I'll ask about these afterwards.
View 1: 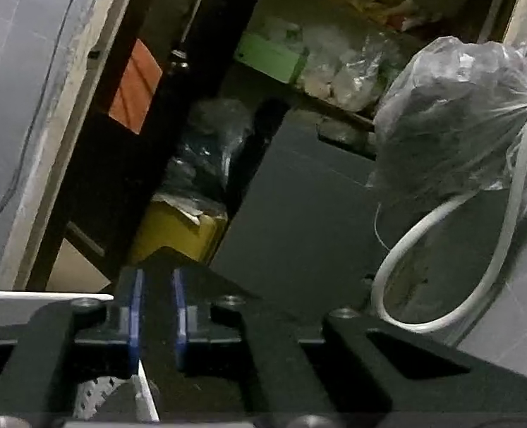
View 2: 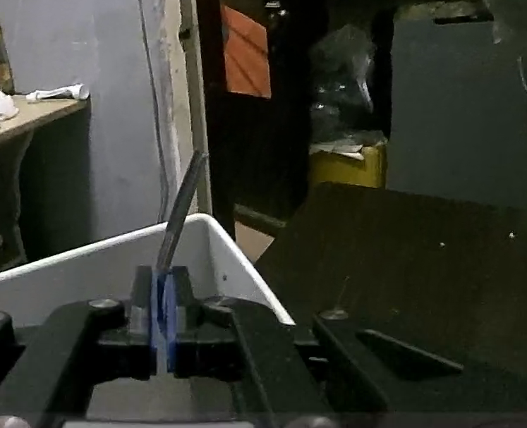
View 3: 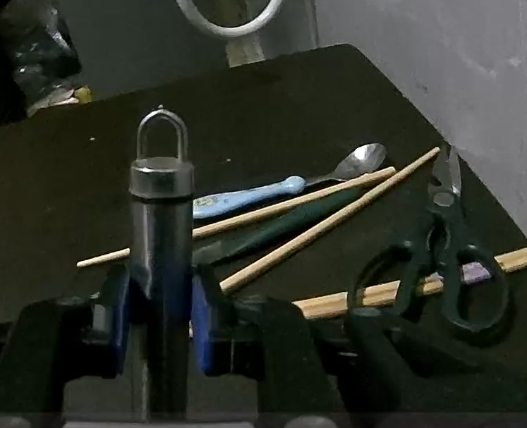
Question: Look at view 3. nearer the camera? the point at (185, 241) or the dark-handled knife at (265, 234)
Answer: point at (185, 241)

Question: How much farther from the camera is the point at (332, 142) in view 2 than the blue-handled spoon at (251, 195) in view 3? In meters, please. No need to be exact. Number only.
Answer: 1.4

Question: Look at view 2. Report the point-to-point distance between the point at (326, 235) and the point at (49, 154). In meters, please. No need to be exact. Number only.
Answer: 0.9

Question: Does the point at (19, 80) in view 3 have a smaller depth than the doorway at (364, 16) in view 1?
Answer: Yes.

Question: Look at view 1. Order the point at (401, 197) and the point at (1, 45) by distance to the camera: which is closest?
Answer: point at (401, 197)

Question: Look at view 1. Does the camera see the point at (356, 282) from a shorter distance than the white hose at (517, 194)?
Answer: No.

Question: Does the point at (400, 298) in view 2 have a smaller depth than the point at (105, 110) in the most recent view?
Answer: Yes.

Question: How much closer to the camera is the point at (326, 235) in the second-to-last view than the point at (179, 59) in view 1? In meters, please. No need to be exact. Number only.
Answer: 1.2

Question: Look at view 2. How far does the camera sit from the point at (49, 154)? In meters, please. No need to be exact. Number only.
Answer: 1.2

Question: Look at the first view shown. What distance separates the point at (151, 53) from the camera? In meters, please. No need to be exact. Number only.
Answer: 1.7

